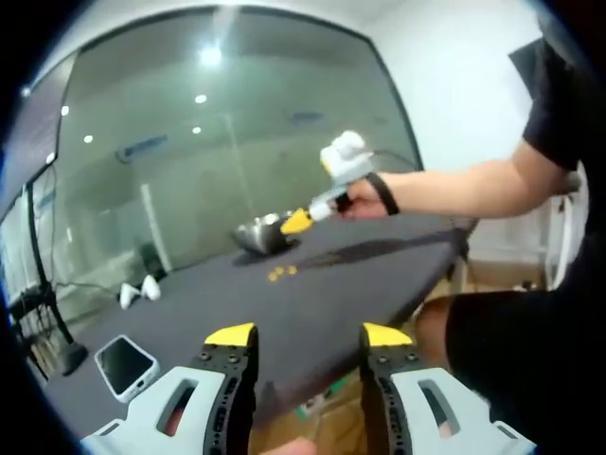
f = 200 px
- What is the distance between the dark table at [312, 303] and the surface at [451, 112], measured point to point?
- about 1.772 m
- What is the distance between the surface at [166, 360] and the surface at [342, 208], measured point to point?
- about 0.348 m
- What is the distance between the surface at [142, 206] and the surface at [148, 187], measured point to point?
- about 0.079 m
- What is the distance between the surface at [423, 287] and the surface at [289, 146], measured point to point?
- about 0.873 m
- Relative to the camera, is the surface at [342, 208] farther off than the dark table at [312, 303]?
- yes
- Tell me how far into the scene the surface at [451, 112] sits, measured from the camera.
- about 1.104 m
